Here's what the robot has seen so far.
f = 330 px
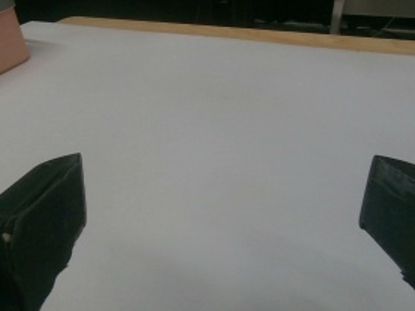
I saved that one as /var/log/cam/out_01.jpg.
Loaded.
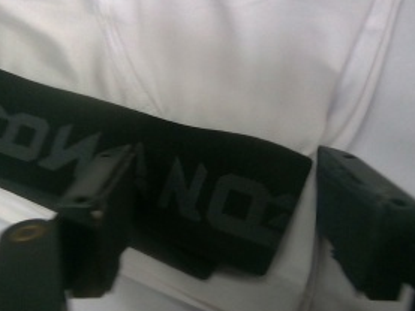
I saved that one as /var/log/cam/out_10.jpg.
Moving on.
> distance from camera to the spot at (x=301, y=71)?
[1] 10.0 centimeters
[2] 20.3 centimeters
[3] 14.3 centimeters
3
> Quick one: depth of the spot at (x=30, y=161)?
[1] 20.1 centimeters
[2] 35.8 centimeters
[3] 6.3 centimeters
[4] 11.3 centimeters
4
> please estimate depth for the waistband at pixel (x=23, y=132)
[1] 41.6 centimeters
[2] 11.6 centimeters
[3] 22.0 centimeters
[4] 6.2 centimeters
2
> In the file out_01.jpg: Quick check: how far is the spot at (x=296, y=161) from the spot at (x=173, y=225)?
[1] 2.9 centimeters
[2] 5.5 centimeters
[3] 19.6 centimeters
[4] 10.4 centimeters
4
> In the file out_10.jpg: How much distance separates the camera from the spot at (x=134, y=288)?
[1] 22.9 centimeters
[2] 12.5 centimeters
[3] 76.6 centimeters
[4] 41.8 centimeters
2
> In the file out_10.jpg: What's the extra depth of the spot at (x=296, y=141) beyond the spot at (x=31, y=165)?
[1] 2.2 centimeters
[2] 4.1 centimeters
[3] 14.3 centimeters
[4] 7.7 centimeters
1
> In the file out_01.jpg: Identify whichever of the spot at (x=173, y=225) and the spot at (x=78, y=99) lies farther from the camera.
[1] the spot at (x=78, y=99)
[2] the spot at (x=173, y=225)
1
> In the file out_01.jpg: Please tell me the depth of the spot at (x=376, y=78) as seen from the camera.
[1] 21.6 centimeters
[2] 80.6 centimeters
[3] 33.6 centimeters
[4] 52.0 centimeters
3
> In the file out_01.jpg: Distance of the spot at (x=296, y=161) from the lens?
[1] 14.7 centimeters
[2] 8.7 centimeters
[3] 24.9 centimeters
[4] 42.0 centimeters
3
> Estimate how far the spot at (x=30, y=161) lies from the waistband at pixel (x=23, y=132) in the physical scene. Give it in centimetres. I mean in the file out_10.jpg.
1.3 centimeters
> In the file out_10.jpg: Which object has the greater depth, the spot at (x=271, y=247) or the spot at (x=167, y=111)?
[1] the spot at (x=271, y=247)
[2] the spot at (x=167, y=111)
2
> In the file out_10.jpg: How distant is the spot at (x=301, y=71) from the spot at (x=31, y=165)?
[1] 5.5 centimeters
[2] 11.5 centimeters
2
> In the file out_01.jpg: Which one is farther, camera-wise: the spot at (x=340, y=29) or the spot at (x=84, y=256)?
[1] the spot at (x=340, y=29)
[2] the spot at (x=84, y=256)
1
